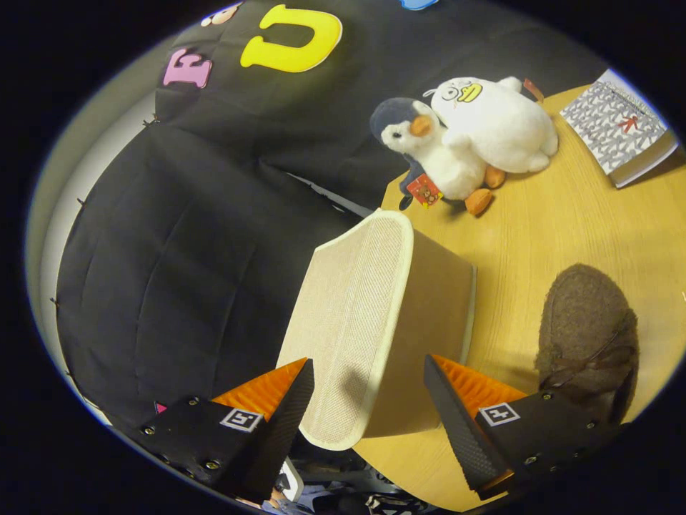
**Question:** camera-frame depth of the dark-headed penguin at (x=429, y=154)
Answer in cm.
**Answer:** 28.0

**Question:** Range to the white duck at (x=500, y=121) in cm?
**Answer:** 18.3

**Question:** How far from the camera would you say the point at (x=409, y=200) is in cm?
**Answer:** 56.0

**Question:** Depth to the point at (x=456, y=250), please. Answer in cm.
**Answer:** 34.0

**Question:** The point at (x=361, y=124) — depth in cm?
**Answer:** 59.7

